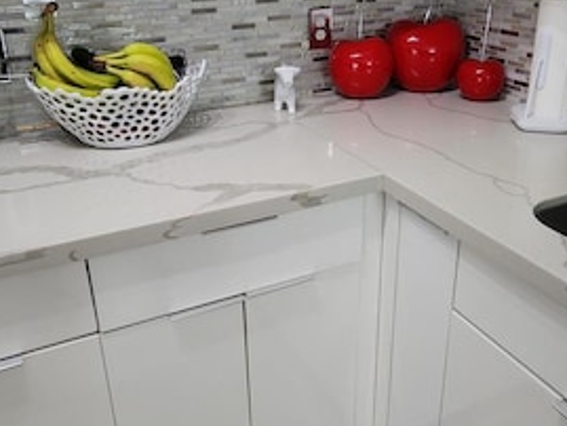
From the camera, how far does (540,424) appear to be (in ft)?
2.99

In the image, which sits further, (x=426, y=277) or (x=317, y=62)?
(x=317, y=62)

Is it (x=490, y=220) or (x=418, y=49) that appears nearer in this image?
(x=490, y=220)

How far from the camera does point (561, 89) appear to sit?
127cm

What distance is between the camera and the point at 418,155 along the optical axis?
1.20 meters

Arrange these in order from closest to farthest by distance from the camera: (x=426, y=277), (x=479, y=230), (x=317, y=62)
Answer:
(x=479, y=230)
(x=426, y=277)
(x=317, y=62)

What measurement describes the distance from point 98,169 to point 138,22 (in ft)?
1.35

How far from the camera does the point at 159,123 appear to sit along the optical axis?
1240mm

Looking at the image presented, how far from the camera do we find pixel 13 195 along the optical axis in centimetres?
105

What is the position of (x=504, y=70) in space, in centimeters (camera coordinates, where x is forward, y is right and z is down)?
(154, 62, -40)

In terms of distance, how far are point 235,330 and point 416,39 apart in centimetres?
95

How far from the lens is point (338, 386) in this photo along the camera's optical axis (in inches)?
52.5

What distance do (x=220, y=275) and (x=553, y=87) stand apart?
33.9 inches

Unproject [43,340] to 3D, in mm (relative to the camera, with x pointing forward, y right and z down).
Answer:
(967, -400, 209)

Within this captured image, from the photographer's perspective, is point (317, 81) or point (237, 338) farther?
point (317, 81)

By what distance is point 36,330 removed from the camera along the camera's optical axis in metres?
0.96

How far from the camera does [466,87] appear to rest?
60.5 inches

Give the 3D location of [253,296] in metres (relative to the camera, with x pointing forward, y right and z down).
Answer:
(1.12, -0.06, 0.16)

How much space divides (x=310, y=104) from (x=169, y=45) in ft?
1.35

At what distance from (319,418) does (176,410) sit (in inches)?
14.4

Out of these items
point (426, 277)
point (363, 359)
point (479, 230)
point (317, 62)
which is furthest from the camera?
point (317, 62)

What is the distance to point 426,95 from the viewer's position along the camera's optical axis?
5.26 ft

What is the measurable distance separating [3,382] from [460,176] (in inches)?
35.0
